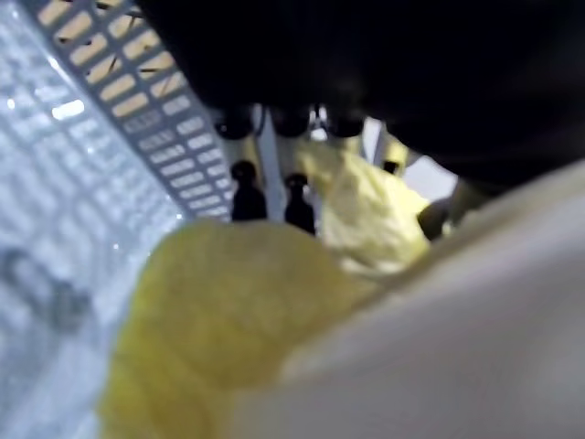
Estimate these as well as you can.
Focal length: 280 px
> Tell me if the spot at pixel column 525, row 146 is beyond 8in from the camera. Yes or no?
No
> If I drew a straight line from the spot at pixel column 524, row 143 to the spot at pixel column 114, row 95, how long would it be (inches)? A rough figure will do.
10in
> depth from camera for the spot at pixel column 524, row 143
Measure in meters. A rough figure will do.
0.08m
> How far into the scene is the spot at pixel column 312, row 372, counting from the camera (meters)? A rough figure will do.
0.07m
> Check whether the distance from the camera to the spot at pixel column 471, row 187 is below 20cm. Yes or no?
Yes
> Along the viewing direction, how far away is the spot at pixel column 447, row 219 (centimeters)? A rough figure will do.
15cm
